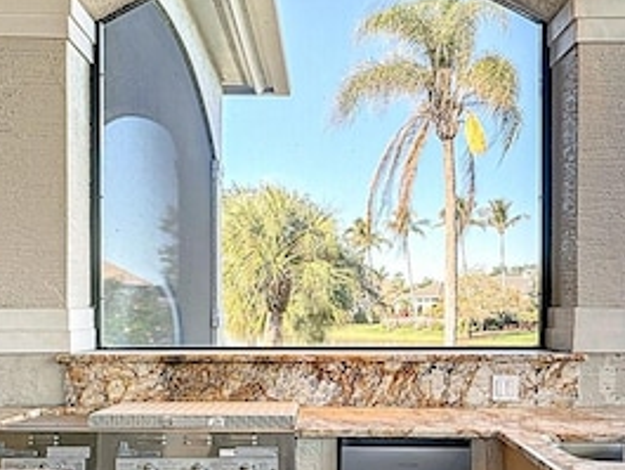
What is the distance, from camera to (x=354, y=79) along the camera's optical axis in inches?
141

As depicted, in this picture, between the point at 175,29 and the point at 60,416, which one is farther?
the point at 175,29

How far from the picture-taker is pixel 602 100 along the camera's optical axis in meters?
3.25

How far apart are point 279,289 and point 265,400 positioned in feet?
1.61

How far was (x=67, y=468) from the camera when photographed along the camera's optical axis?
8.80 feet

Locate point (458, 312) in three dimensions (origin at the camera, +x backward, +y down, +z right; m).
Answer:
(-3.53, 0.32, 0.60)

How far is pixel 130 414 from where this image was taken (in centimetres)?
280

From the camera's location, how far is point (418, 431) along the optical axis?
2.68 m

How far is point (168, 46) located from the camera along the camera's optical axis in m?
3.73

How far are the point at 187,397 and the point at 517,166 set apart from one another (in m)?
1.61

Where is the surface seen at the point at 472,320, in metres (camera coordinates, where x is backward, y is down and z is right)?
(-3.52, 0.35, 0.65)

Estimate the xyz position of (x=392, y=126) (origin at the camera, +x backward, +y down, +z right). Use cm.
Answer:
(-357, -43, 33)

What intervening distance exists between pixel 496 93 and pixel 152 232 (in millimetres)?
1522

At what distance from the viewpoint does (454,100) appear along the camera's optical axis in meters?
3.60

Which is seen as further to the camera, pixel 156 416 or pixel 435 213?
pixel 435 213

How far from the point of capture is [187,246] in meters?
3.63

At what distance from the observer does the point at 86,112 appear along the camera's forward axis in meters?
3.53

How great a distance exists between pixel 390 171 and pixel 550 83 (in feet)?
2.46

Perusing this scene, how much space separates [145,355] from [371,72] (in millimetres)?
1436

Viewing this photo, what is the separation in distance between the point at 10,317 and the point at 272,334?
0.99 metres
